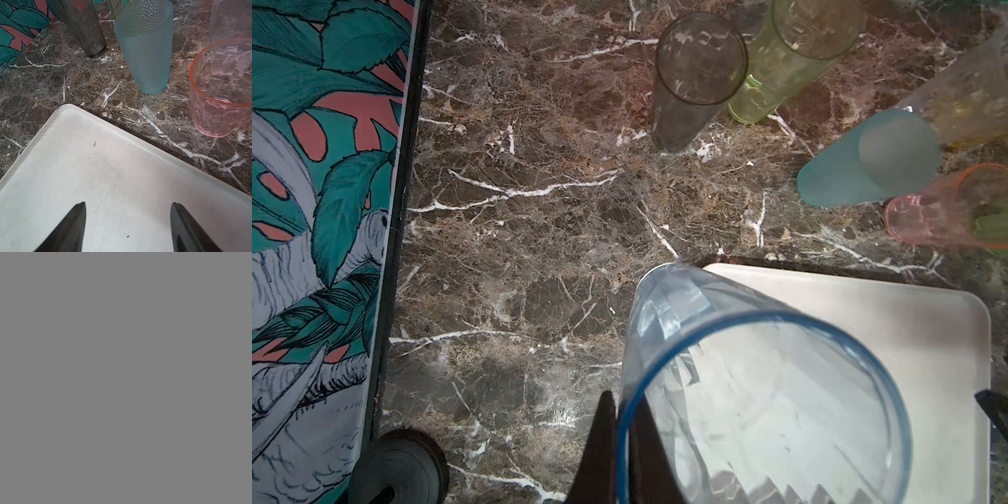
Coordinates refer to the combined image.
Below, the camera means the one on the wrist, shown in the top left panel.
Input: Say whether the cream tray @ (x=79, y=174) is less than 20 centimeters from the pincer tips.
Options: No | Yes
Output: Yes
